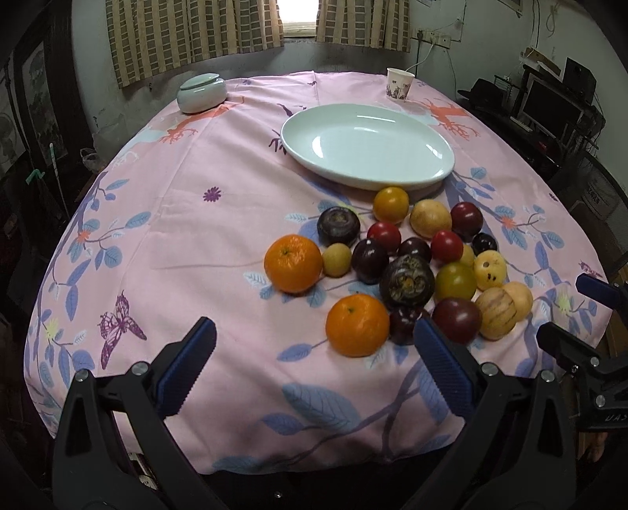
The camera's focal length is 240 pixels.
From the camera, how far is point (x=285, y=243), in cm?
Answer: 18.4 centimetres
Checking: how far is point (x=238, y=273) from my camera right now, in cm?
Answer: 21.0 centimetres
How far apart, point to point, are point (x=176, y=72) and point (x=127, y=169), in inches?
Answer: 40.5 inches
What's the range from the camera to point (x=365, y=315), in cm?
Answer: 15.0 centimetres
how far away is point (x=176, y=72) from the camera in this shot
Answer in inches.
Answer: 33.8 inches
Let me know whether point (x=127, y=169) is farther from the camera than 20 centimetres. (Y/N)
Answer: Y
